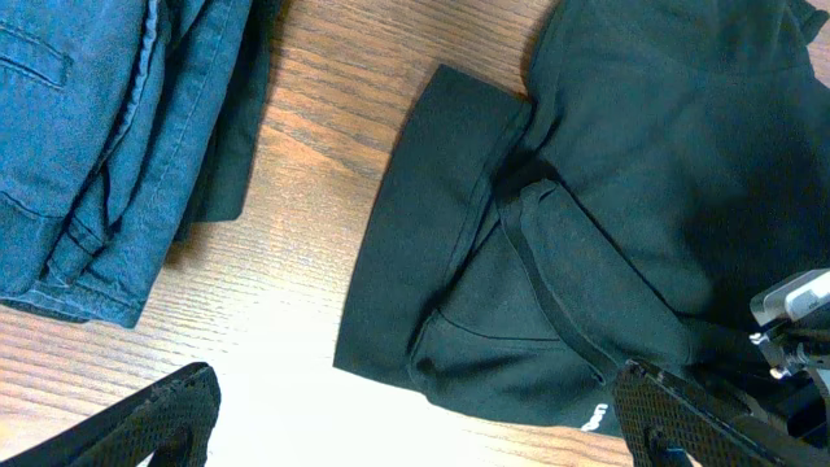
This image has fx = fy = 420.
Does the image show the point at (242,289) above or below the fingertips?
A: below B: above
B
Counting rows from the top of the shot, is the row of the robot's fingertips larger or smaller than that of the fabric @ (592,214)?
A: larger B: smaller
A
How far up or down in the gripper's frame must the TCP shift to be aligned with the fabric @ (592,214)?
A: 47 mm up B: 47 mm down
B
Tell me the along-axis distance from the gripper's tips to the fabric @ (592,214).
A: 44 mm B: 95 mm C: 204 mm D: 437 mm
C
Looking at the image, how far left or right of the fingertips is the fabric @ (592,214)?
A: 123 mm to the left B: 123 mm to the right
B
